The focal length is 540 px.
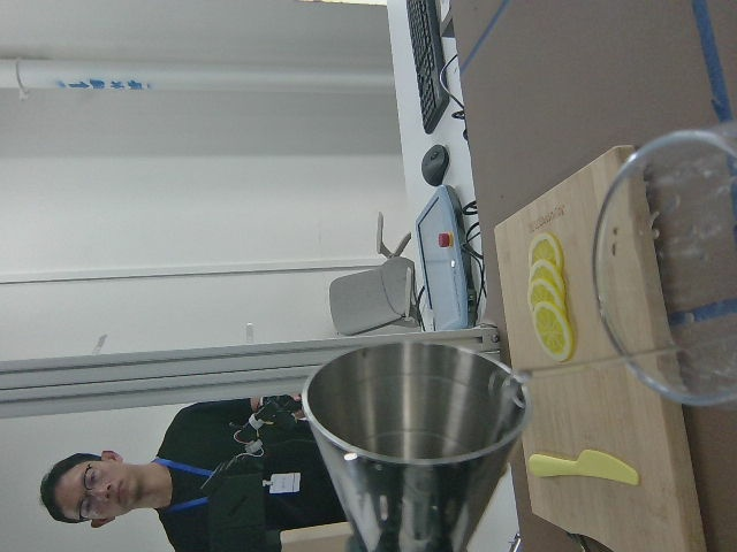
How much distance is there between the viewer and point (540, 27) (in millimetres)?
547

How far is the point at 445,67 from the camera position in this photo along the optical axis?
1.110m

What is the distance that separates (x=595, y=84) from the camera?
0.464 metres

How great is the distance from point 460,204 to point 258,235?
1745 millimetres

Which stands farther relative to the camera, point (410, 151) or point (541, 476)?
point (410, 151)

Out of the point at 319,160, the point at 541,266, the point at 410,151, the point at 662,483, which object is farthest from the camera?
the point at 319,160

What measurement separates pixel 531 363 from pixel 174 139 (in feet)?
8.211

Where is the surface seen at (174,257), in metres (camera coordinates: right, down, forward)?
(-0.930, -0.106, 2.562)

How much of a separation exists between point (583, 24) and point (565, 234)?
0.187 meters

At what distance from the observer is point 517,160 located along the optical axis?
2.011 feet

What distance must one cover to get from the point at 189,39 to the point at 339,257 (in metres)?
1.197

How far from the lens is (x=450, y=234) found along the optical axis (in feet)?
3.423

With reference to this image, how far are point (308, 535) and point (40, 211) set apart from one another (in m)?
2.102

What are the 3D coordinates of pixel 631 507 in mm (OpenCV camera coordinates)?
(207, 181, 421)

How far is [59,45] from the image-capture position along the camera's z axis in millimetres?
2342

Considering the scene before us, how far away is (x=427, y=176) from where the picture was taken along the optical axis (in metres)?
1.186

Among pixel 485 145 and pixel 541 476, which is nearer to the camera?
pixel 541 476

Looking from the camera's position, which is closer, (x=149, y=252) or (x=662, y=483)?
(x=662, y=483)

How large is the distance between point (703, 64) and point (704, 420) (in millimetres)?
240

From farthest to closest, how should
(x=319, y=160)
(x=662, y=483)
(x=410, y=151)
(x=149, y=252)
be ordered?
1. (x=319, y=160)
2. (x=149, y=252)
3. (x=410, y=151)
4. (x=662, y=483)

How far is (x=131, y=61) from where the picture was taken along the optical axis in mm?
2335

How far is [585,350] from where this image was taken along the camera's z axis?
47.1 cm

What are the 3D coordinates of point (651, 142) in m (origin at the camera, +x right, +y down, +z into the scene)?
(0.212, -0.103, 0.402)
